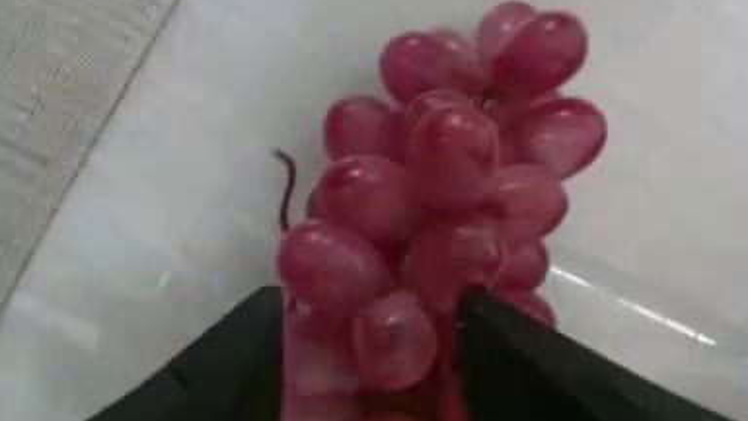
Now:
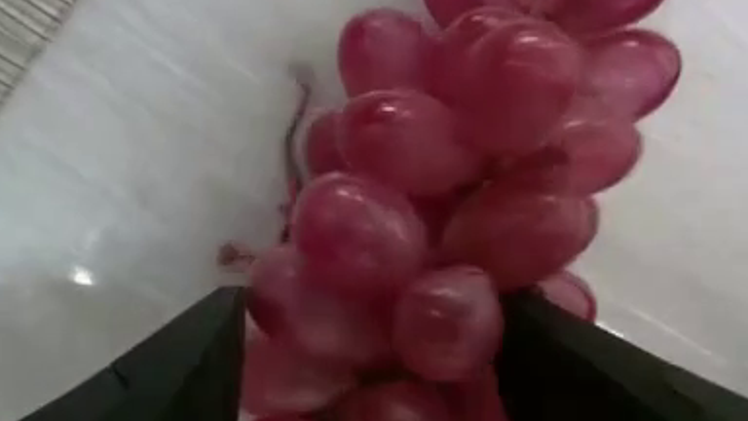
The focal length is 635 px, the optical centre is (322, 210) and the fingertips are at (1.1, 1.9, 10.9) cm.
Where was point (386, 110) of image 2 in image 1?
[353, 174]
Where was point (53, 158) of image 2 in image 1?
[112, 223]
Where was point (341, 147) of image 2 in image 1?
[319, 203]
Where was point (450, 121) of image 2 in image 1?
[406, 181]
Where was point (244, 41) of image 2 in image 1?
[258, 116]
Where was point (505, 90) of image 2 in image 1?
[440, 159]
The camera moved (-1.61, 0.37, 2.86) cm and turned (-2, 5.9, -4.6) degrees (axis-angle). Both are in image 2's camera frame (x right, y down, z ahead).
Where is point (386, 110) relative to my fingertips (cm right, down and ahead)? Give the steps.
Same point in image 1: (353, 174)
Lens distortion: small
Corrected for the turn = (353, 174) rotated by (2, -5.9, 4.6) degrees = (291, 152)
Shift in x = 291 - 386 = -95 px
Pixels from centre = 291 - 322 = -31 px
Depth = (focal length * move right - pixels from centre * move ahead) / shift = (635 * (-1.61) - (-31) * 2.86) / (-95) = (-1022.35 - (-88.66)) / (-95) = -933.69 / (-95) = 9.8 cm
Right of the camera = (x - centre x) * depth / focal length = (386 - 322) * 9.8 / 635 = 1.0 cm
Down from the camera = (y - centre y) * depth / focal length = (110 - 210) * 9.8 / 635 = -1.5 cm
From the fingertips = (right, down, depth) - fingertips = (1.0, -1.5, 9.8) - (1.1, 1.9, 10.9) = (-0.1, -3.4, -1.1) cm
Between the fingers? no
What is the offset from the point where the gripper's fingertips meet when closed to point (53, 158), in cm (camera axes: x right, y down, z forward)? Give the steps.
Same point in image 1: (112, 223)
Lens distortion: small
Corrected for the turn = (112, 223) rotated by (2, -5.9, 4.6) degrees = (37, 181)
Shift in y = 181 - 158 = 23 px
Pixels from centre = 181 - 210 = -29 px
Depth = (focal length * move down - pixels from centre * move ahead) / shift = (635 * 0.37 - (-29) * 2.86) / 23 = (234.95 - (-82.94)) / 23 = 317.89 / 23 = 13.8 cm
Right of the camera = (x - centre x) * depth / focal length = (53 - 322) * 13.8 / 635 = -5.8 cm
Down from the camera = (y - centre y) * depth / focal length = (158 - 210) * 13.8 / 635 = -1.1 cm
From the fingertips = (right, down, depth) - fingertips = (-5.8, -1.1, 13.8) - (1.1, 1.9, 10.9) = (-6.9, -3.0, 2.9) cm
Between the fingers? no
